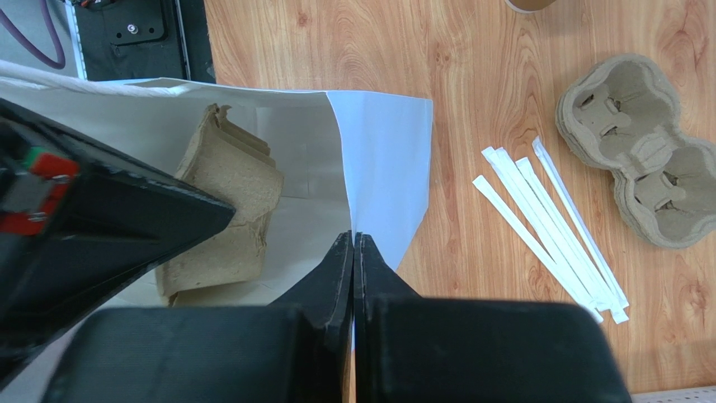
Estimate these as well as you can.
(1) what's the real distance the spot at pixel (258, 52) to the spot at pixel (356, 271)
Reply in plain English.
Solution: Best guess: 40.4 centimetres.
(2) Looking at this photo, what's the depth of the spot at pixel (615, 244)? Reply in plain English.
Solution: Close to 44.1 centimetres.
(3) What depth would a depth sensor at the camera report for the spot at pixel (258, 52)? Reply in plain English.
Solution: 43.5 centimetres from the camera.
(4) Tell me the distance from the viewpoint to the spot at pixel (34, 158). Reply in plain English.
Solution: Approximately 8.0 centimetres.
